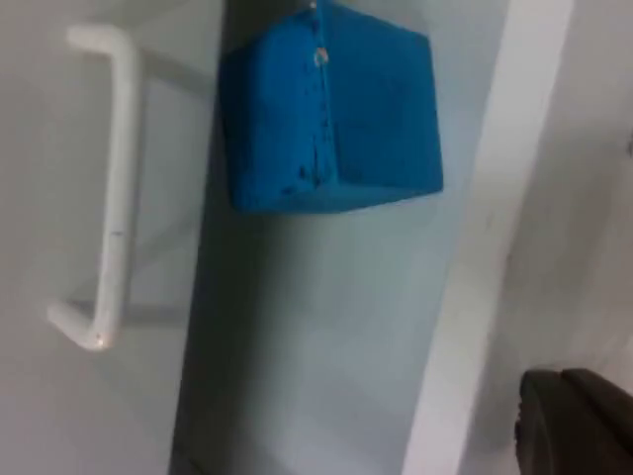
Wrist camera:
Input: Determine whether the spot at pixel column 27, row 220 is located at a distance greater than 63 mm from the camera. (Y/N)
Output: Y
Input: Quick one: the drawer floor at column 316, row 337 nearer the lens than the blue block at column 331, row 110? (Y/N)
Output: N
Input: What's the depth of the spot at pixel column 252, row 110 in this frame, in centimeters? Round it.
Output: 21 cm
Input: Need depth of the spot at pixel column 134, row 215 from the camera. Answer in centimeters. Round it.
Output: 15 cm
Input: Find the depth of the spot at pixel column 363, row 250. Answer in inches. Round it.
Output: 9 in
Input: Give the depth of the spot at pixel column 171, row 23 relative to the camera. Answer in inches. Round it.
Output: 6 in
